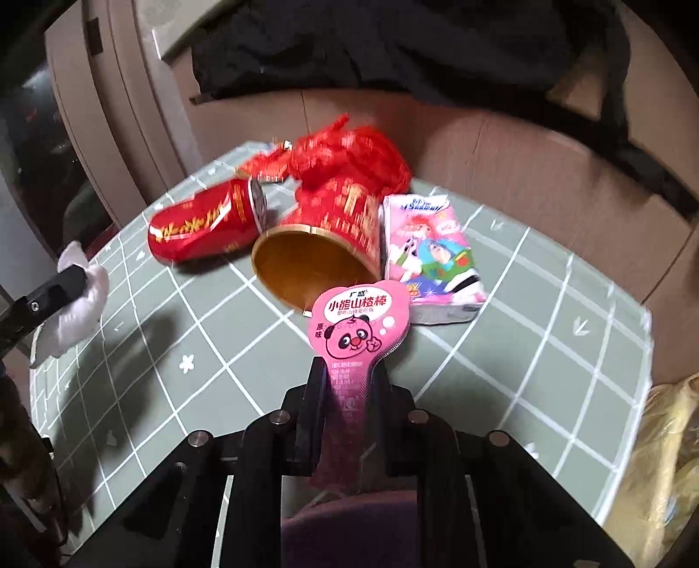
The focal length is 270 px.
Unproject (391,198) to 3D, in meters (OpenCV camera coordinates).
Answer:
(0.035, -0.078, 0.204)

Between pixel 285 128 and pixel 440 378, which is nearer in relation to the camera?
pixel 440 378

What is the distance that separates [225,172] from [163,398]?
323mm

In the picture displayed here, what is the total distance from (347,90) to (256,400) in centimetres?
30.3

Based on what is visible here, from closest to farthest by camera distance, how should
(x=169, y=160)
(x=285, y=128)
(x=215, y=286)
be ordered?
(x=215, y=286) → (x=285, y=128) → (x=169, y=160)

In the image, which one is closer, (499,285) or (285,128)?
(499,285)

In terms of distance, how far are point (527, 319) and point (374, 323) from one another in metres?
0.113

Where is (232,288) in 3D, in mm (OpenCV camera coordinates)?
(-90, -6, 194)

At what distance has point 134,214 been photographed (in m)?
0.569

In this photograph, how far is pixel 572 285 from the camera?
0.513 ft

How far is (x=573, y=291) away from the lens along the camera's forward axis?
0.153 m

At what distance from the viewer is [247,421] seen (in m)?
0.131

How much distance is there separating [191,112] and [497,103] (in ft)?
2.320

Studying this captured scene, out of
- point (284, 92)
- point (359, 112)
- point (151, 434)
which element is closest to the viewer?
point (151, 434)

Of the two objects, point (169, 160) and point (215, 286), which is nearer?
point (215, 286)

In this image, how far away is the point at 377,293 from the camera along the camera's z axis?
123mm

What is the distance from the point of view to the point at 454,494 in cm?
4.7

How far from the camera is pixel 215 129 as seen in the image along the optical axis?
0.470 m

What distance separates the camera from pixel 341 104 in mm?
250

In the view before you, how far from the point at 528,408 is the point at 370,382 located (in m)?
0.098

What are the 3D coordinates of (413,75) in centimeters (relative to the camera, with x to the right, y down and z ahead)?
(5.4, -18.0, 16.0)

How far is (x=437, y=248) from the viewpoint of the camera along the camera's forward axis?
161mm

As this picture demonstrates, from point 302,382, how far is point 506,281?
153 mm
